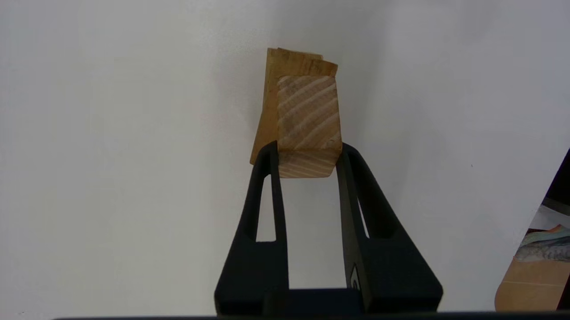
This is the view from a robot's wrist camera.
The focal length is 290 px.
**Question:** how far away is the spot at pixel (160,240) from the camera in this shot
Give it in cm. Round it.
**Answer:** approx. 21 centimetres

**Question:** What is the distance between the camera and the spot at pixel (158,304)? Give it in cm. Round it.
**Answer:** approx. 24 centimetres

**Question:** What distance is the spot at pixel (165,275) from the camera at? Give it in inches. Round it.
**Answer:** approx. 9 inches

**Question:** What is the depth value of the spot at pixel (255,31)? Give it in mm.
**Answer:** approx. 163 millimetres

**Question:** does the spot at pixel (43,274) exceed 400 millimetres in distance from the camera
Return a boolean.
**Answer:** false

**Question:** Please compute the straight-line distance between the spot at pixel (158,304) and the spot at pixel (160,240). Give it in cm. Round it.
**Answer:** approx. 7 centimetres

